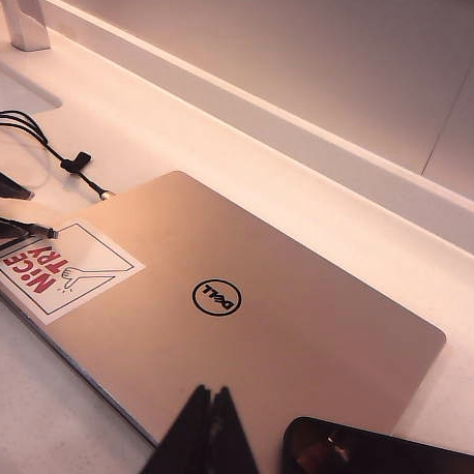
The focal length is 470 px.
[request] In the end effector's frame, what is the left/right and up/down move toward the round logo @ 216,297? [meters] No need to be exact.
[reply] left by 0.03; down by 0.17
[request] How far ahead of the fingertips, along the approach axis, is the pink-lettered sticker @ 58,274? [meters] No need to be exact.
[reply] 0.23
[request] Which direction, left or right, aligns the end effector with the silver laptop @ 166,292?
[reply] left
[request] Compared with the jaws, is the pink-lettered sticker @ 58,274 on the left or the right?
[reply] left
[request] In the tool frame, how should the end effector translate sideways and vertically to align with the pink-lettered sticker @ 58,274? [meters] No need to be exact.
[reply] left by 0.15; down by 0.15
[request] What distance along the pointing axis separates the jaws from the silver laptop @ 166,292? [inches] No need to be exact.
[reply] 9
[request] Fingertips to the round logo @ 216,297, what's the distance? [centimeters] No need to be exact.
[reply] 29
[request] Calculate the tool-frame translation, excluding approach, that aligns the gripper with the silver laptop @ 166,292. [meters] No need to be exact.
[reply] left by 0.07; down by 0.16
